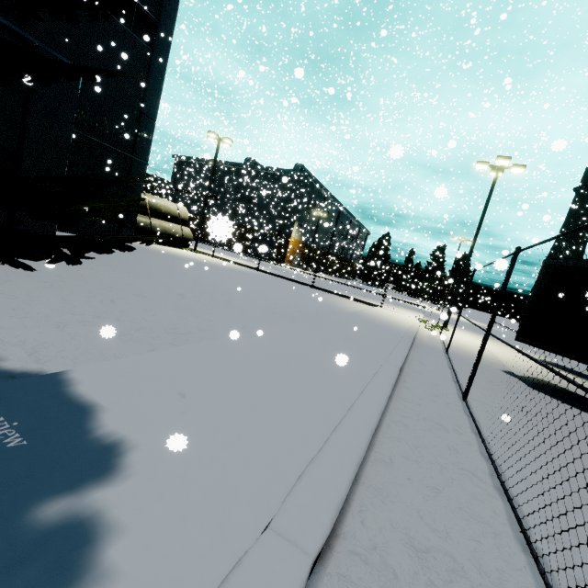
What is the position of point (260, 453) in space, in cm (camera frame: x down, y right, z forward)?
(137, -29, 252)

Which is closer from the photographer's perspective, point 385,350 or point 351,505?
point 351,505

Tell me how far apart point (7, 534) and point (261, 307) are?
27.1ft

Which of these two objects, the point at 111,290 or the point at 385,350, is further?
the point at 385,350

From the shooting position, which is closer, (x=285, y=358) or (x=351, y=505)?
(x=351, y=505)

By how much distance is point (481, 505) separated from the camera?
2836 millimetres

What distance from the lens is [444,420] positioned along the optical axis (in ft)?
15.2

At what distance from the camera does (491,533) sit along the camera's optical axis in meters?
2.52

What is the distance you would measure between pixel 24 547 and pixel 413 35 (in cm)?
1706

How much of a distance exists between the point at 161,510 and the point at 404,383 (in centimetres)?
508

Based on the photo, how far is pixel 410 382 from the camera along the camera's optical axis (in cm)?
602

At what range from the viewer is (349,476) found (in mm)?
2480

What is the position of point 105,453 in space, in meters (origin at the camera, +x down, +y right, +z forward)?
(1.13, -1.34, 2.09)

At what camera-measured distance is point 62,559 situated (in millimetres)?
1408

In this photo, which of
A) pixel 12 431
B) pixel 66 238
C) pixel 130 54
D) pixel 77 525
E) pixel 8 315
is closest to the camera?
pixel 66 238

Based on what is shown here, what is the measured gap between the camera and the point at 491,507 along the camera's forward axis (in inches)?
113

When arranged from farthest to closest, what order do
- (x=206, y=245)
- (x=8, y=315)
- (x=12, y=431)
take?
(x=206, y=245) > (x=8, y=315) > (x=12, y=431)

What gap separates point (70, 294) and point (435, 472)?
6780mm

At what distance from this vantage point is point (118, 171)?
17.0 metres

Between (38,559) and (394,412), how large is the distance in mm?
4080

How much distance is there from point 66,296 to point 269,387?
461 centimetres

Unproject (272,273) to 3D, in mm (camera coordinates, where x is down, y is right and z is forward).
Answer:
(-1740, -1818, 24750)

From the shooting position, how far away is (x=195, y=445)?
94.4 inches
